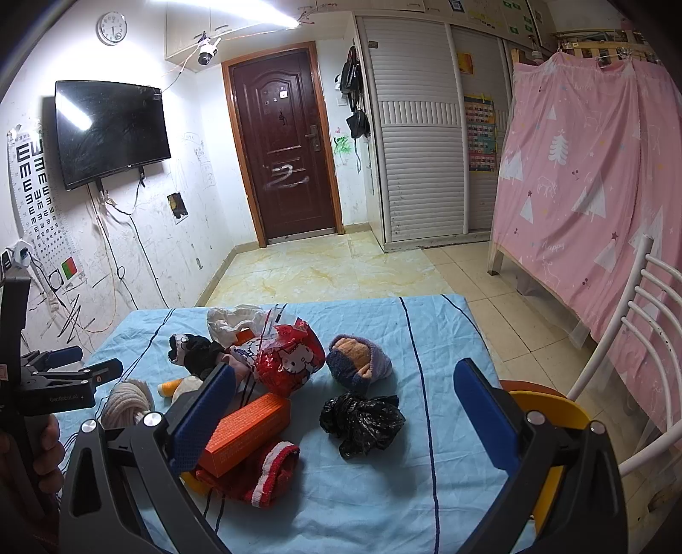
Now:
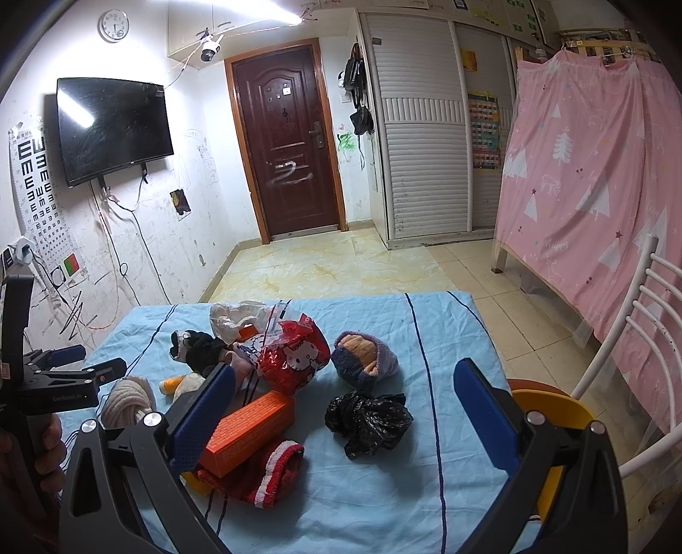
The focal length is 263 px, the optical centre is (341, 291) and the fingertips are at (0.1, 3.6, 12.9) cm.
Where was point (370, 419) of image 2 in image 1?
[363, 420]
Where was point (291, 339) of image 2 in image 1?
[287, 342]
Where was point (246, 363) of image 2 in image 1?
[243, 366]
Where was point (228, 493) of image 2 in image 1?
[225, 492]
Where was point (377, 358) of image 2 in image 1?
[371, 361]
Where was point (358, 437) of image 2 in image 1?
[352, 438]
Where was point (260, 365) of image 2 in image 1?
[256, 368]
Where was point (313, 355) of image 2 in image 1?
[308, 358]
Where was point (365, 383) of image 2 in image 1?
[358, 385]
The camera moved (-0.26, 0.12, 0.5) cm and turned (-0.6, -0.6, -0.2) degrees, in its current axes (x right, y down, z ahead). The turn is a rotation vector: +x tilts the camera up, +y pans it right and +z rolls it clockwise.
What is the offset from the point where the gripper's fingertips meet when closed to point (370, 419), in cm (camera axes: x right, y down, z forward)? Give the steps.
Same point in image 1: (363, 420)
Lens distortion: small
Corrected for the turn = (363, 420) rotated by (0.6, 0.6, 0.2) degrees = (365, 417)
Shift in x = 365 − 370 = -5 px, too small to triangulate
Estimated depth ≈ 15.6 cm
Right of the camera ≈ 1.9 cm
Down from the camera ≈ 8.4 cm
Offset = (right, down, depth) − fingertips = (1.9, 8.4, 15.6) − (0.1, 3.6, 12.9) = (1.8, 4.8, 2.7) cm
Would closing now pinch that exact spot? no
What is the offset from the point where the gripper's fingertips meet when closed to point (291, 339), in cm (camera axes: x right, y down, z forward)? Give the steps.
Same point in image 1: (287, 342)
Lens distortion: small
Corrected for the turn = (287, 342) rotated by (0.6, 0.6, 0.2) degrees = (290, 339)
Shift in x = 290 − 291 = -1 px, too small to triangulate
Estimated depth ≈ 20.6 cm
Right of the camera ≈ -4.0 cm
Down from the camera ≈ 3.9 cm
Offset = (right, down, depth) − fingertips = (-4.0, 3.9, 20.6) − (0.1, 3.6, 12.9) = (-4.1, 0.3, 7.7) cm
Would closing now pinch that exact spot? no
